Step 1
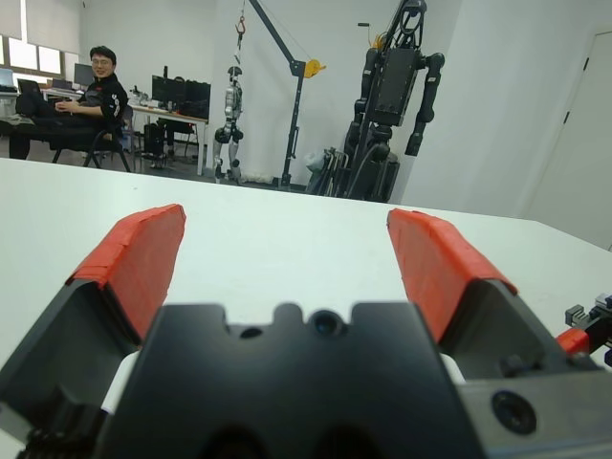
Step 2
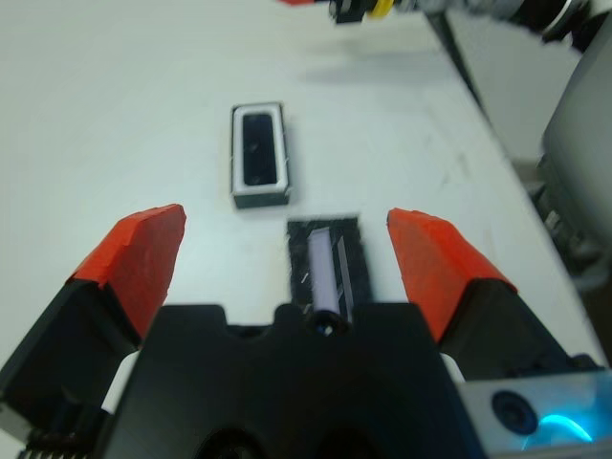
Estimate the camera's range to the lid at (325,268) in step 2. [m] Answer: 0.19 m or so.
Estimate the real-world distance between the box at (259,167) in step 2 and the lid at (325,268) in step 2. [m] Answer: That's roughly 0.10 m.
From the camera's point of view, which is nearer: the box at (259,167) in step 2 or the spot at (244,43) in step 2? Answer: The box at (259,167) in step 2 is nearer.
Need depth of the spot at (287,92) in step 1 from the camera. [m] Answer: 3.24 m.
